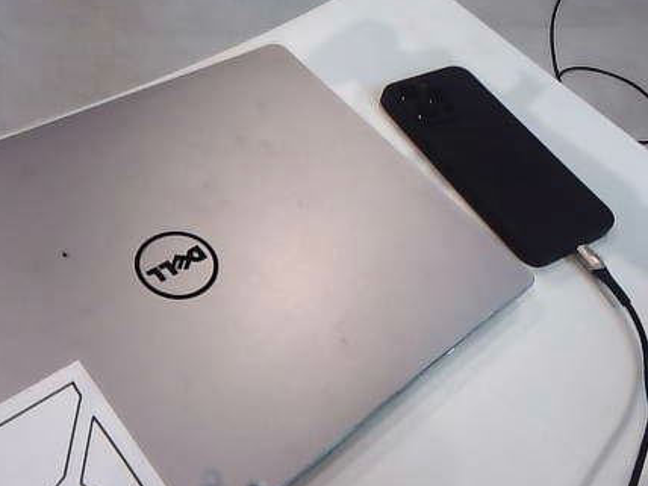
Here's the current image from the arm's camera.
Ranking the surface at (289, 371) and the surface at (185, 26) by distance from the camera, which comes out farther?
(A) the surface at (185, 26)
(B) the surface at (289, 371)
(A) the surface at (185, 26)
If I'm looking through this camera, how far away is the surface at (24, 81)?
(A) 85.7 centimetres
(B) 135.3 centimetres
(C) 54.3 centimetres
(B) 135.3 centimetres
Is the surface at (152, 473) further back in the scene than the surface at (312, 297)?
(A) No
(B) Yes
(A) No
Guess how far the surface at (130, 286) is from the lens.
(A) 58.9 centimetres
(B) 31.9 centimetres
(B) 31.9 centimetres
